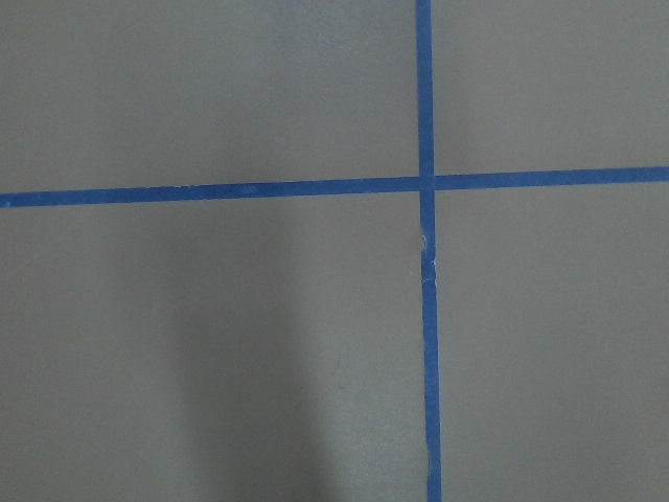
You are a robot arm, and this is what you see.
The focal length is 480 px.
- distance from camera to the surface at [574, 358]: 34 centimeters
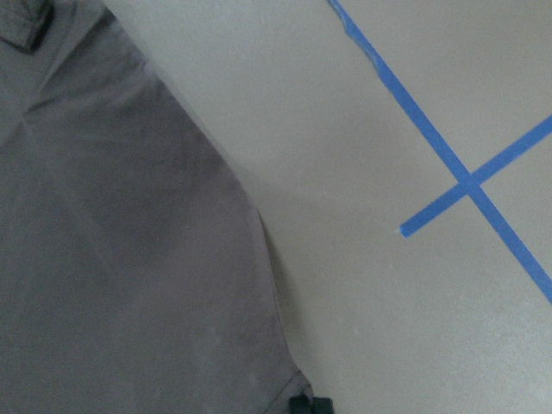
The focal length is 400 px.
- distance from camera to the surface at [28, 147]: 32 centimeters
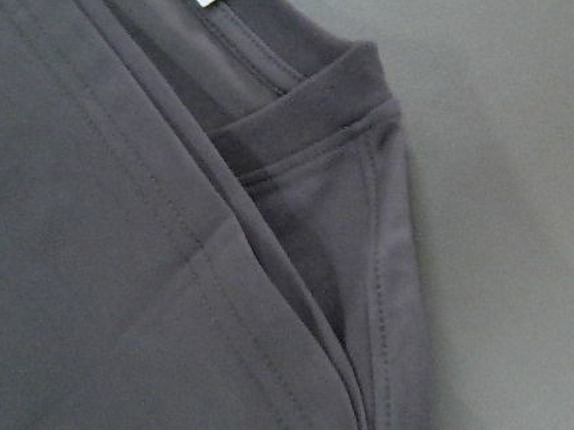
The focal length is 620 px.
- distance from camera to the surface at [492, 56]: 19 centimeters
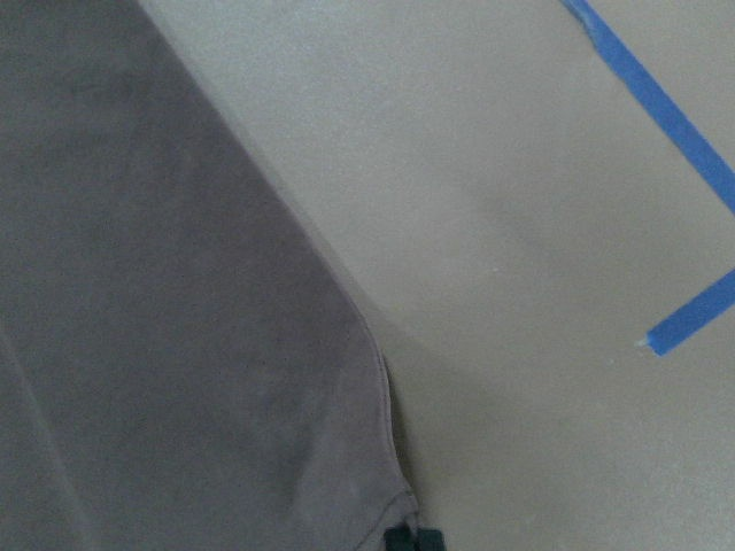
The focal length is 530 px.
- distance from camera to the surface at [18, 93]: 23 centimeters
